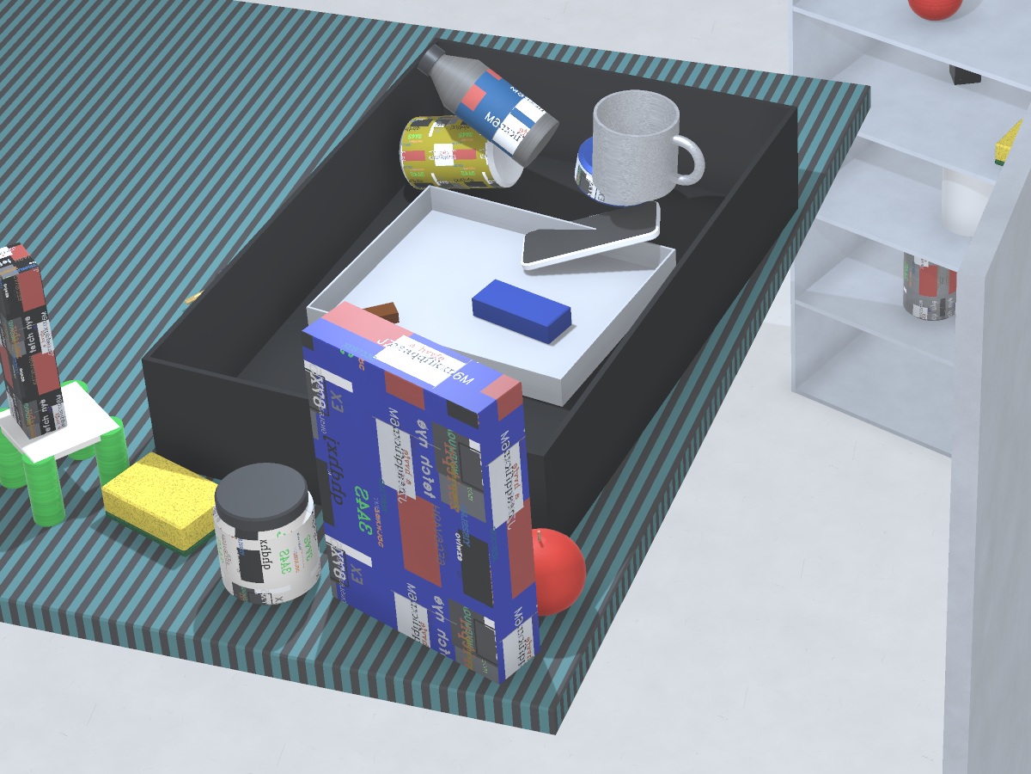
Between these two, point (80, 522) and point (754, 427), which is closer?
point (80, 522)

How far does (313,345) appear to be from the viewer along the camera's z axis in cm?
262.1

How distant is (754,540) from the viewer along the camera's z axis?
411.4cm

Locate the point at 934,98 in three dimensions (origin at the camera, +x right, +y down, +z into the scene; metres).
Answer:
(0.534, -0.368, 4.089)

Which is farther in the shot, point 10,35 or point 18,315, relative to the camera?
point 10,35

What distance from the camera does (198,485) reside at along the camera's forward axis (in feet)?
9.432

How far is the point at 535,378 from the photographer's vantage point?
298.6 centimetres

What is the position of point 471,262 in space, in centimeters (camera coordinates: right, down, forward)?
(-4.4, -12.3, 318.3)

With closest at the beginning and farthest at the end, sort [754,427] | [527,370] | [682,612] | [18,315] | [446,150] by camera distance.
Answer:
[18,315] < [527,370] < [446,150] < [682,612] < [754,427]

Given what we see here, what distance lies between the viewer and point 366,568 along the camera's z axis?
8.971 feet

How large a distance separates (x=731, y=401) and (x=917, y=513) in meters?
0.344

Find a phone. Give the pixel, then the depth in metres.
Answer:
[592,241], 3.148 metres

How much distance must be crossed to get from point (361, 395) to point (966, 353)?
21.79 inches

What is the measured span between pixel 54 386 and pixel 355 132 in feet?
1.559

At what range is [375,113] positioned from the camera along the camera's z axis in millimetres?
3212

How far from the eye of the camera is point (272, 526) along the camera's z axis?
8.976 ft

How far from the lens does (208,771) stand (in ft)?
12.557

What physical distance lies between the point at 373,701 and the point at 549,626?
1.197m

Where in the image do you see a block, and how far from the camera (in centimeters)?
(521,311), 307.1 centimeters
